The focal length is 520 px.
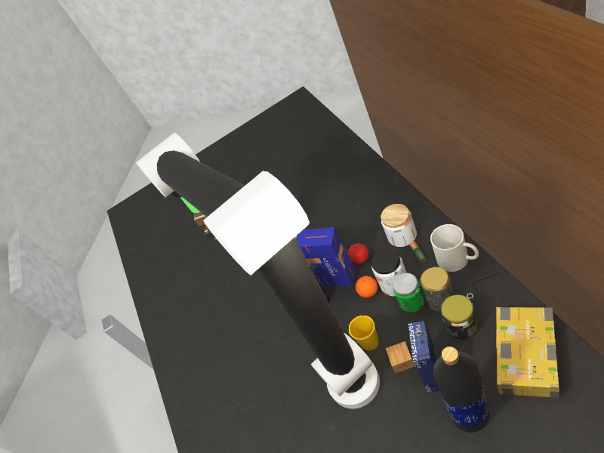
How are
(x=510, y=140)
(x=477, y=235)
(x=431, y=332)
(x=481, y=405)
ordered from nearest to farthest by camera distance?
(x=481, y=405) < (x=431, y=332) < (x=510, y=140) < (x=477, y=235)

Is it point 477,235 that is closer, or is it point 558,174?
point 558,174

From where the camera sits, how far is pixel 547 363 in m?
1.165

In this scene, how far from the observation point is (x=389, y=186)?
1749 millimetres

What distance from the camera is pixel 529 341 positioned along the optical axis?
1209mm

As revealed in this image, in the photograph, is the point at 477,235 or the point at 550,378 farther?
the point at 477,235

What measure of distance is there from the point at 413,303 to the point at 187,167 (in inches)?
28.33

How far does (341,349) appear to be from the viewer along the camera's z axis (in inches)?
44.09

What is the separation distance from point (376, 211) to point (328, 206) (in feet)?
0.584

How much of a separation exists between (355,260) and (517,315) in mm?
480

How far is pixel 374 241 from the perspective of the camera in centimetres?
162.5

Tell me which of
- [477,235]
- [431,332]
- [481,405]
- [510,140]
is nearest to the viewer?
[481,405]

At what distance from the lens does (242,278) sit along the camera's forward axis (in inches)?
67.94

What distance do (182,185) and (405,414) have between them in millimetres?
767

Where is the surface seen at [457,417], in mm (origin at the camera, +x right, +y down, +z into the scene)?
(338, 414, 1136)

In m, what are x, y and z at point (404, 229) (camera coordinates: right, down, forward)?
(0.295, 0.008, 1.512)

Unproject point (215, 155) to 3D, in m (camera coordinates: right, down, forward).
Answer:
(-0.365, -0.298, 2.212)

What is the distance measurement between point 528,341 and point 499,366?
9.0cm

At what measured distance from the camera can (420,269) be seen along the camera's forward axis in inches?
59.21

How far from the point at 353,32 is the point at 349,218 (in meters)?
0.845

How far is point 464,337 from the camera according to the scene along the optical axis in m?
1.315

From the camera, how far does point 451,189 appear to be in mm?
2152
